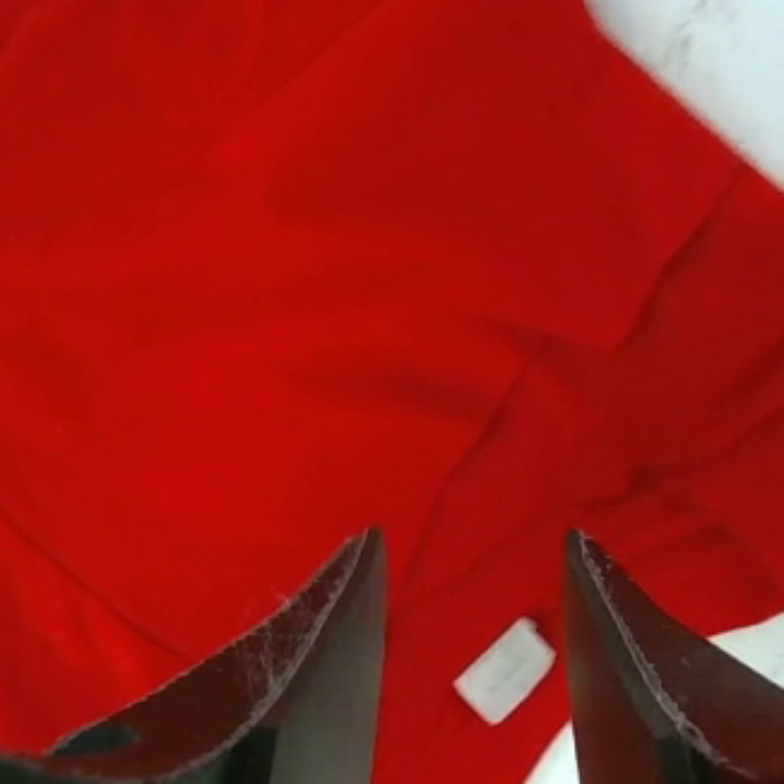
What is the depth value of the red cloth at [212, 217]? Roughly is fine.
22 cm

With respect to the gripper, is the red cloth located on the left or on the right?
left

